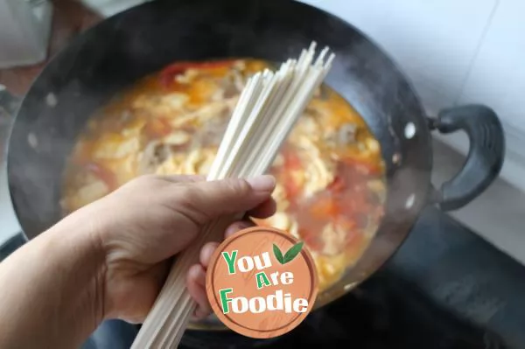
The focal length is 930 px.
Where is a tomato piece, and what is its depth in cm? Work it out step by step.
Pixel: (187, 66)
Endpoints: (160, 74), (233, 60)
Span in the image = sqrt((233 - 160)**2 + (74 - 60)**2) = 74 px
Physical span ~ 6.2 cm
Distance = focal length * physical span / span in the image = 930 * 6.2 / 74 = 77.9 cm
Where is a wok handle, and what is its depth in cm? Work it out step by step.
Pixel: (477, 153)
Endpoints: (463, 205), (479, 105)
Span in the image = sqrt((479 - 463)**2 + (205 - 105)**2) = 101 px
Physical span ~ 7.0 cm
Distance = focal length * physical span / span in the image = 930 * 7.0 / 101 = 64.5 cm
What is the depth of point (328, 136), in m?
0.74
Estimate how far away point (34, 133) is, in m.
0.72
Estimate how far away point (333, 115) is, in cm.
75.6
